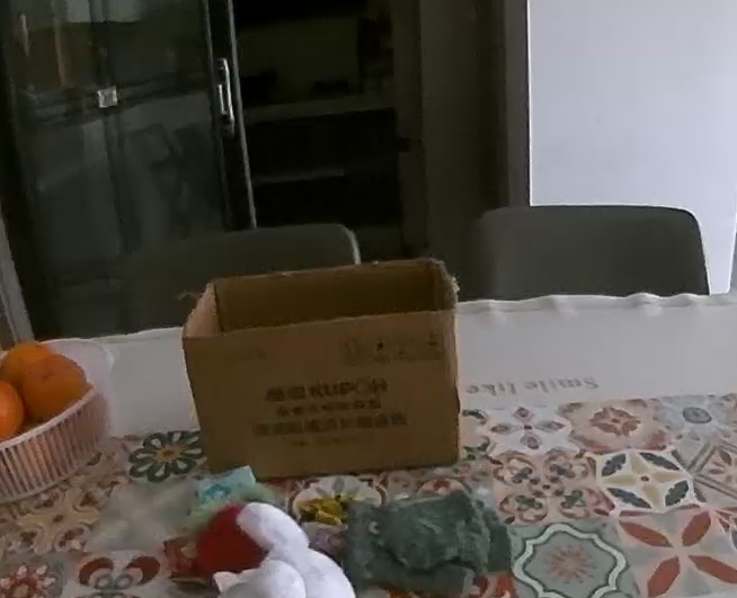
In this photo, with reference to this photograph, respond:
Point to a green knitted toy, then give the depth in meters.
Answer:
(431, 546), 0.476 meters

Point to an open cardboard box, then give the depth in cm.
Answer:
(329, 377), 58.1 cm

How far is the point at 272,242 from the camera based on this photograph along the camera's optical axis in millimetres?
1013

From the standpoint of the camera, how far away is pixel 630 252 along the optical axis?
3.326ft

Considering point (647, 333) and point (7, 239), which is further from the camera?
point (7, 239)

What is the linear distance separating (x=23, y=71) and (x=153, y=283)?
120.5 cm

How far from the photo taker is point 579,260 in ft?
3.336

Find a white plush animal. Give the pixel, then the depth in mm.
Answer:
(298,591), 404 mm

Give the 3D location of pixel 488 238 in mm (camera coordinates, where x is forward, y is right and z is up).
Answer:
(1031, 176, 93)

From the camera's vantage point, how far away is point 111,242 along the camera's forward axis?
196.1 centimetres

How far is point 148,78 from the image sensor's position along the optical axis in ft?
5.845

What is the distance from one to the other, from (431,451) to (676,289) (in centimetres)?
59.0

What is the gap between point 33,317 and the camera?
2.046m

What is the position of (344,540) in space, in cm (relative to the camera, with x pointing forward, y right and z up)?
(51.5, -2.1, -18.5)

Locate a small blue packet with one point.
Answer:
(228, 488)

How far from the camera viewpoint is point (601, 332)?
0.856 metres

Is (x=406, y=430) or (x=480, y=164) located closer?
(x=406, y=430)

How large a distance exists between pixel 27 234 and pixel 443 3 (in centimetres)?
136.1

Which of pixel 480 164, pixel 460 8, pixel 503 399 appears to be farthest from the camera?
pixel 480 164

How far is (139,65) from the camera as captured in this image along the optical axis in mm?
1767

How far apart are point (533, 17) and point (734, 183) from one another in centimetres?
70.2
